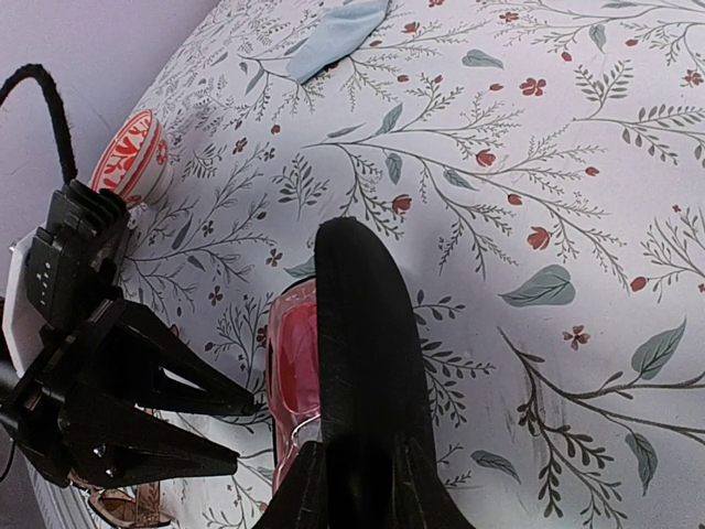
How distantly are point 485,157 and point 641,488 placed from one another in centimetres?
17.9

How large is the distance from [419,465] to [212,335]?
0.20 meters

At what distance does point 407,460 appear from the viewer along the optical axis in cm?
7.9

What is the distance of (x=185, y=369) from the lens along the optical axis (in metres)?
0.17

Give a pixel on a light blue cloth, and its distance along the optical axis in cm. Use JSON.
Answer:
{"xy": [335, 32], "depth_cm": 29.3}

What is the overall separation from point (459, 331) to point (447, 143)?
0.354 feet

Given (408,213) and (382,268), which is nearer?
(382,268)

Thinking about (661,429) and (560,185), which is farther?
(560,185)

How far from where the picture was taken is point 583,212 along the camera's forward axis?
0.15 metres

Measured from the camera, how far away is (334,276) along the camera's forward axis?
0.365ft

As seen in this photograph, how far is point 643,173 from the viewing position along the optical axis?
14.4 cm

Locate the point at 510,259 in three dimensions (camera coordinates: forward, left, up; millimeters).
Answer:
(165, -73, 1)

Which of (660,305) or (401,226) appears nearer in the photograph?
(660,305)

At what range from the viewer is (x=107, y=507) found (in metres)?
0.19

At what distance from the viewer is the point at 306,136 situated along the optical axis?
0.27 m

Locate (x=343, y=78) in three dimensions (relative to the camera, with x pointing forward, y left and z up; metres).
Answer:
(0.274, 0.009, 0.145)

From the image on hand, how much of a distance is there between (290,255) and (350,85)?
14.1 centimetres

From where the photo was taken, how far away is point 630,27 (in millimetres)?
170
